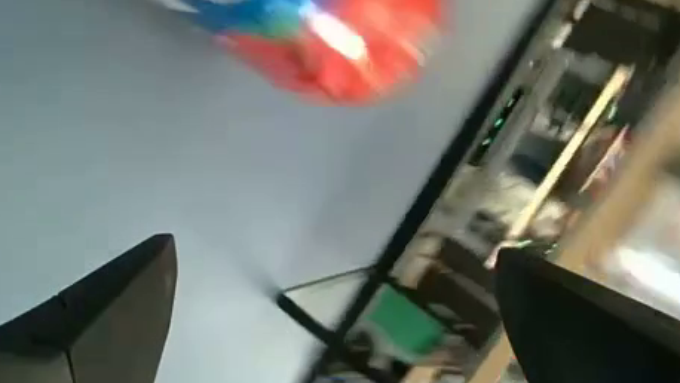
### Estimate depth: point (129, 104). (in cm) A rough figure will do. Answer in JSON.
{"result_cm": 14}

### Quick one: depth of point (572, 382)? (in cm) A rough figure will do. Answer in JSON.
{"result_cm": 9}

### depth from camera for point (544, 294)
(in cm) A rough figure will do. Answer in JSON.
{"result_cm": 9}

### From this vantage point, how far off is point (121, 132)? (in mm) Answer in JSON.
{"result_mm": 148}

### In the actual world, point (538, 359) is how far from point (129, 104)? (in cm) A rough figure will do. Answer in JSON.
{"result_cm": 13}

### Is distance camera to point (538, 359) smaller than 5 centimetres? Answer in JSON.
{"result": false}

